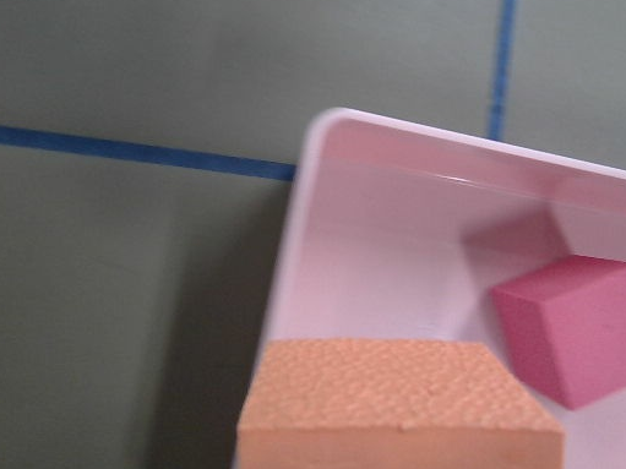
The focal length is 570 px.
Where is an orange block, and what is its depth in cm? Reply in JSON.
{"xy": [402, 414], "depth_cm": 10.7}
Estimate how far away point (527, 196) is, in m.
0.360
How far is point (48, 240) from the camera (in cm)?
30.7
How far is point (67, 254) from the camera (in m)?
0.309
